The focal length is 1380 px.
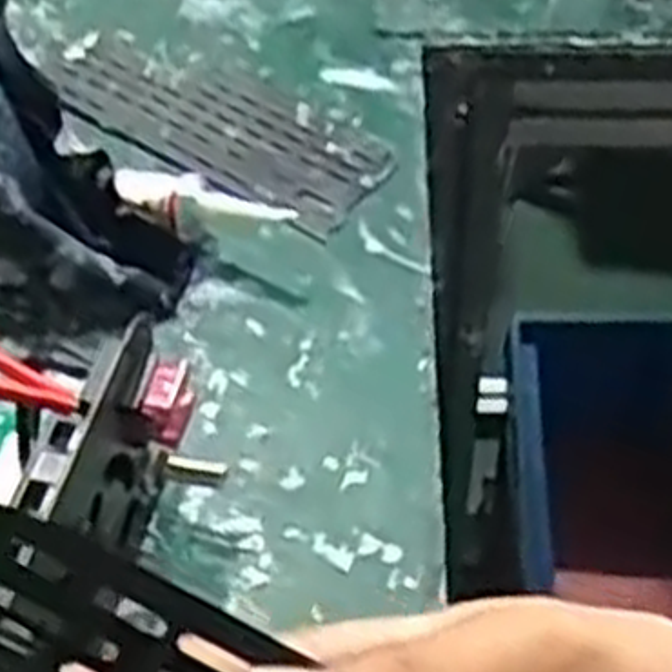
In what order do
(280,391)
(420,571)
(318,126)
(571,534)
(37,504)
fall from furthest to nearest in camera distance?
(571,534)
(318,126)
(280,391)
(420,571)
(37,504)

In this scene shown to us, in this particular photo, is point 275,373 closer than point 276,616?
No

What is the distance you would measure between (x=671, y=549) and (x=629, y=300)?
1.777 feet

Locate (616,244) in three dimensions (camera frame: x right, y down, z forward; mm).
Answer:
(303, -98, 1499)

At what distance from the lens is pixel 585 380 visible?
1.084 metres

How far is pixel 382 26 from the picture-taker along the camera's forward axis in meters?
0.586

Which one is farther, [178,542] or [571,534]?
[571,534]

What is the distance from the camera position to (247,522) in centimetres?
42.1

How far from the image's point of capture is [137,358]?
15.19 inches

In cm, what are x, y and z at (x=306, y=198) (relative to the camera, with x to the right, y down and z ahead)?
(-1.1, -5.0, 51.7)

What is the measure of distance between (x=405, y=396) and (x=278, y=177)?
116mm

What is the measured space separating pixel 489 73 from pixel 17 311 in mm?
228

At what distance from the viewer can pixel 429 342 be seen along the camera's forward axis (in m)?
0.469

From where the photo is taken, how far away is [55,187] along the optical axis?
47.9cm

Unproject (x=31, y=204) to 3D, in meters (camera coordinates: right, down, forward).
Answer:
(-0.104, -0.044, 0.476)

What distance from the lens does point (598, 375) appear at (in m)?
1.087

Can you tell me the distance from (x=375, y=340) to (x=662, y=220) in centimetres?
105.8

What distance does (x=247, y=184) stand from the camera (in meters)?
0.521

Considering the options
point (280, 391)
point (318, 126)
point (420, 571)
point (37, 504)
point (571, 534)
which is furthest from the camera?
point (571, 534)

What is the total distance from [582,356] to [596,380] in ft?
0.072

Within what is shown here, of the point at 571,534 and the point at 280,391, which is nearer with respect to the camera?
the point at 280,391

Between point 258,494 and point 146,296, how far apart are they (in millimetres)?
85

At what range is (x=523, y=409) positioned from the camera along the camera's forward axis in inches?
43.33
